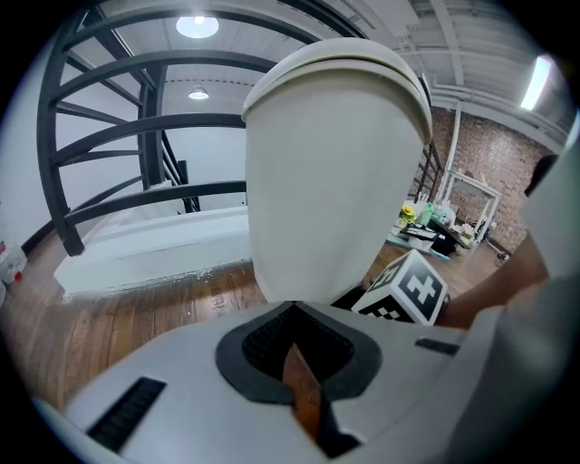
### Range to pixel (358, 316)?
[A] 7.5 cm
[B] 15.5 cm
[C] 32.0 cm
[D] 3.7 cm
A

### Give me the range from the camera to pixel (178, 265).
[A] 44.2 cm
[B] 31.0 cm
B

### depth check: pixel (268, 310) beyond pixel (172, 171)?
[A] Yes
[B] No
B

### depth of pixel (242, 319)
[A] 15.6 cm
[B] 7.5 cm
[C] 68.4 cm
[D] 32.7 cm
B

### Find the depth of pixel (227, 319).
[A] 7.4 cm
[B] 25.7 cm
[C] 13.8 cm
A

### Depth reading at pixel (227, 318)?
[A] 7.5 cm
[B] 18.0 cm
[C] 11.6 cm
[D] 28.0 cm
A

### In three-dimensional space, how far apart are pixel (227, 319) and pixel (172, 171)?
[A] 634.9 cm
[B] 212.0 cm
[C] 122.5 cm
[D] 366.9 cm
B

